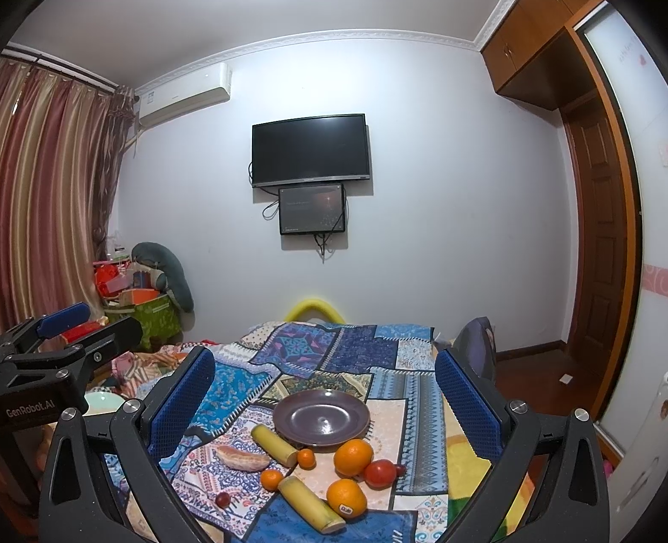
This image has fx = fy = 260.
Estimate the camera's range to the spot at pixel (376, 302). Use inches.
64.2 inches

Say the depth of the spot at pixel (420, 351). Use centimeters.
72.9 centimeters

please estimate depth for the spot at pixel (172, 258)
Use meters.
1.561 meters

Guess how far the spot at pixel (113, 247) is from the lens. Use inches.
61.9 inches

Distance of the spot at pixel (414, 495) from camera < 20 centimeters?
no

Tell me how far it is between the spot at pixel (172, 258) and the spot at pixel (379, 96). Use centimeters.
176.9 centimeters

